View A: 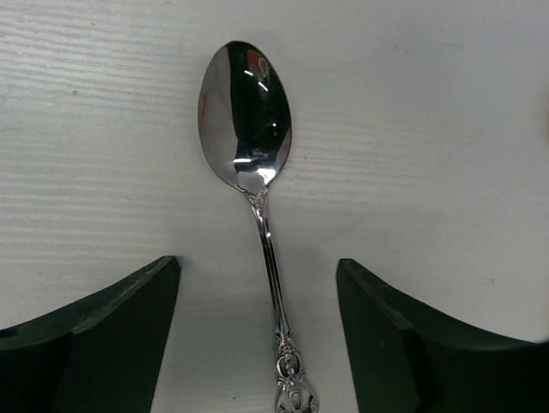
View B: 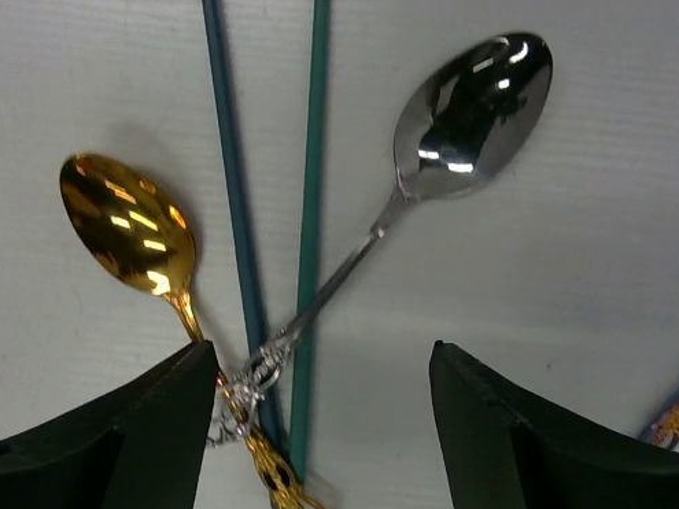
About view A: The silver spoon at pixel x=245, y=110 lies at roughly 12.5cm from the camera.
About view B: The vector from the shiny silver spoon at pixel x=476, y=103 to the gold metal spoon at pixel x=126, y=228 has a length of 10.9cm.
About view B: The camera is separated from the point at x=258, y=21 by 16.6cm.
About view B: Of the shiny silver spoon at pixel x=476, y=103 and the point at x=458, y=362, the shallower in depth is the point at x=458, y=362.
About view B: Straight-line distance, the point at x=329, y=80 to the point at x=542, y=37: 6.3cm.
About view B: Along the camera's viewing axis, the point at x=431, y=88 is 15.4cm out.
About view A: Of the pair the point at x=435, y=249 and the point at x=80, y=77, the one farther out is the point at x=435, y=249.
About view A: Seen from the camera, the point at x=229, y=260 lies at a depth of 14.9cm.
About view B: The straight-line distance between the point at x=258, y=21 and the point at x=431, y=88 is 5.7cm.
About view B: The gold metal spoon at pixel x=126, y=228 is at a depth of 16.5cm.
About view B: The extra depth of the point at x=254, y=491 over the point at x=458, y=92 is 5.3cm.
